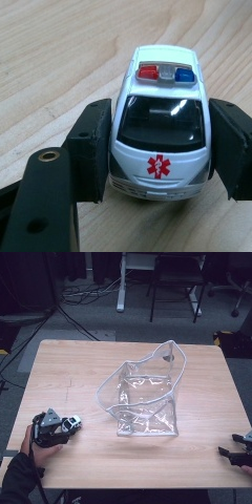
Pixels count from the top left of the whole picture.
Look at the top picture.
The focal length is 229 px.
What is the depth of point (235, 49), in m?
0.154
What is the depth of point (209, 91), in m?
0.136
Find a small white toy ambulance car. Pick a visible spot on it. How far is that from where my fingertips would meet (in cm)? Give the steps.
Where the fingertips would meet: pixel (157, 115), depth ≈ 10.8 cm
Small white toy ambulance car: pixel (163, 123), depth ≈ 8.6 cm
Ahead = object depth − fingertip depth = 8.6 − 10.8 = -2.2 cm
Right of the fingertips ≈ 0.1 cm
Down from the fingertips ≈ 0.4 cm
Distance = √(ahead² + right² + down²) = √((-2.2)² + 0.1² + 0.4²) = 2.2 cm
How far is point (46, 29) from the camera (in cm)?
15.9
